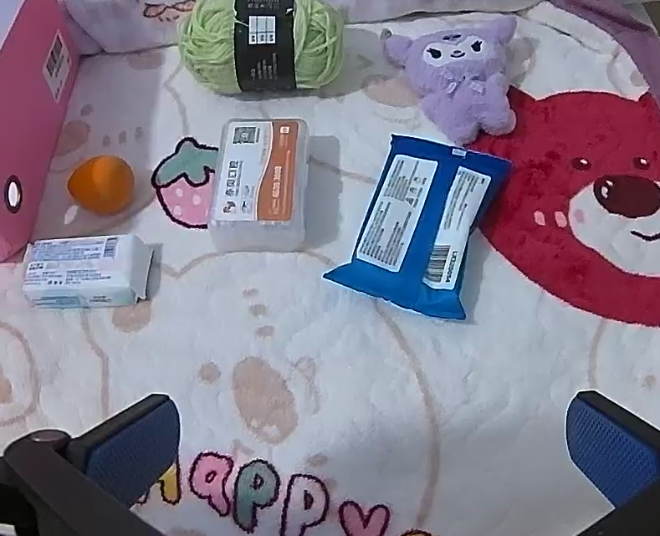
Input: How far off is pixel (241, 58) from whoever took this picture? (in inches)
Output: 16.6 inches.
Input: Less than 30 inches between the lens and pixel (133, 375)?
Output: Yes.
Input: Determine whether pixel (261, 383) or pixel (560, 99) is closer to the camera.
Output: Pixel (261, 383).
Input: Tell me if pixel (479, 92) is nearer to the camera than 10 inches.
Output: No.
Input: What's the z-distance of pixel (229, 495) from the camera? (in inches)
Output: 12.3 inches.
